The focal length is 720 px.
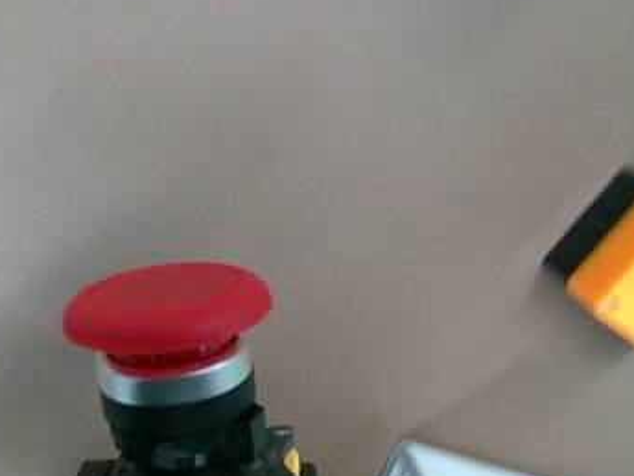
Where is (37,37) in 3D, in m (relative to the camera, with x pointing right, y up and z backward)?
(-0.139, 0.100, -0.344)

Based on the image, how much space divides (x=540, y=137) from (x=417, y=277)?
0.336 ft

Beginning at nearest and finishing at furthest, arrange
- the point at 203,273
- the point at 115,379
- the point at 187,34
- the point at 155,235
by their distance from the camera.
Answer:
1. the point at 115,379
2. the point at 203,273
3. the point at 187,34
4. the point at 155,235

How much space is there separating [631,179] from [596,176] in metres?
0.02

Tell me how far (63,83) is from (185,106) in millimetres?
63

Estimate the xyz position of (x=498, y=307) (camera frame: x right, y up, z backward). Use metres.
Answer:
(0.107, -0.041, -0.436)

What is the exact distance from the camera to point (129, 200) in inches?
14.94

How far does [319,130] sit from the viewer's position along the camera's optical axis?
38.3cm

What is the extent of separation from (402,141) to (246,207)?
9.2 cm

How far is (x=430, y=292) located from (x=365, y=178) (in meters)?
0.08

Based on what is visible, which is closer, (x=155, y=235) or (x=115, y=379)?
(x=115, y=379)

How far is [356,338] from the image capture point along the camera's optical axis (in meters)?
0.43

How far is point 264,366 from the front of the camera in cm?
42.6

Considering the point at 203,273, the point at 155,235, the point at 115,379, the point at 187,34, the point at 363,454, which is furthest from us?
the point at 363,454

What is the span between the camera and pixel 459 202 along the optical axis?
409mm

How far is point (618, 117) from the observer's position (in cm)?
40.5

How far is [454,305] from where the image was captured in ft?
1.42

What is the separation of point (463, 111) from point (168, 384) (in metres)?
0.30

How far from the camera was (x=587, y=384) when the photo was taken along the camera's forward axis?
46.5cm

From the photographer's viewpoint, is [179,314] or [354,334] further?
[354,334]

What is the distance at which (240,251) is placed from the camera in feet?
1.31

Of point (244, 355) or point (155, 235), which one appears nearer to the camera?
point (244, 355)

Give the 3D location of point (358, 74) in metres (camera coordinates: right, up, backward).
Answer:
(0.021, 0.085, -0.375)
